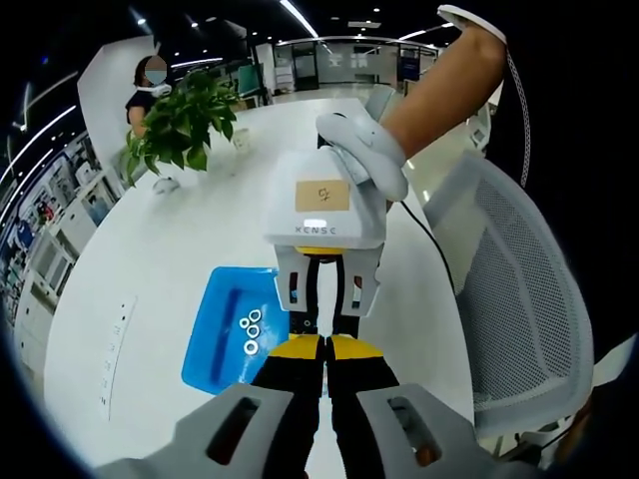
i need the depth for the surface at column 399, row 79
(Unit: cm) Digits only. 419.4
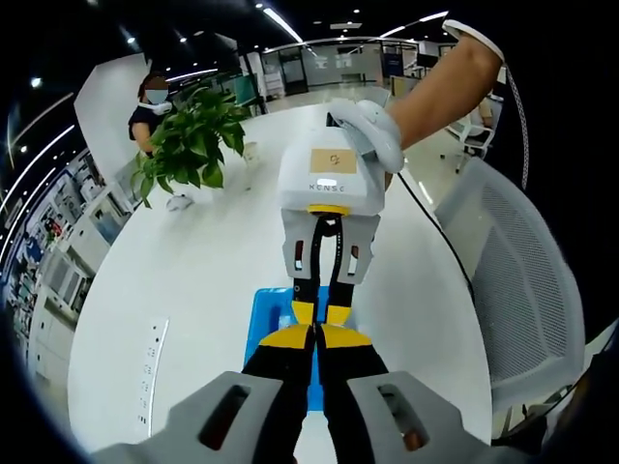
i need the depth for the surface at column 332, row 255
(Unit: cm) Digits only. 37.5
